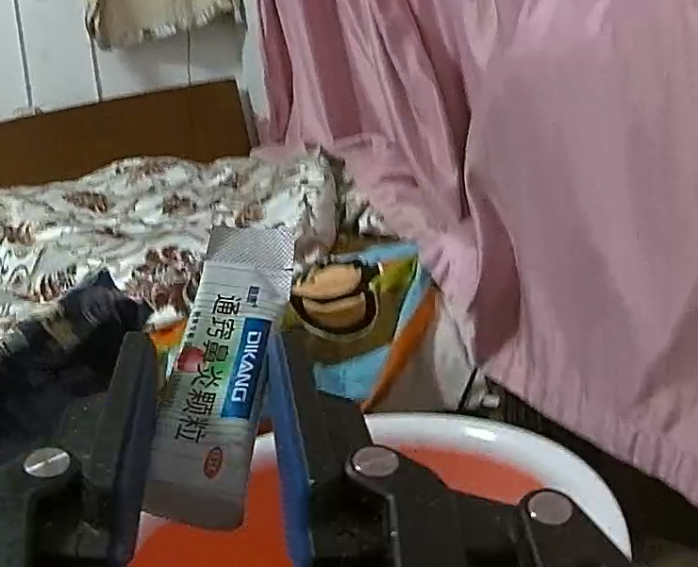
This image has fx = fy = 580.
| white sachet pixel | 221,381 |
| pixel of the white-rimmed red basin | 576,469 |
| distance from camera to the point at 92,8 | 2.219 metres |
